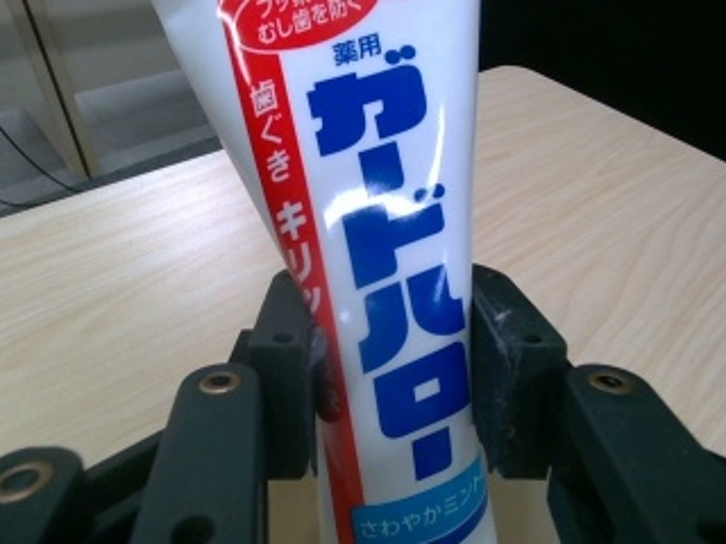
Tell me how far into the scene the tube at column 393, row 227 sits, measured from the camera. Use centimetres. 8.3 centimetres
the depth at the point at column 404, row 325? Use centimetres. 8.6 centimetres
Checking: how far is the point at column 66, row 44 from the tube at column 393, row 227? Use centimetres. 138.7 centimetres
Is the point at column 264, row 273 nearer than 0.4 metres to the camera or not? Yes
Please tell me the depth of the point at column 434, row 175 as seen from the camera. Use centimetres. 8.3 centimetres
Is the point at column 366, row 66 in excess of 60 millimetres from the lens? Yes
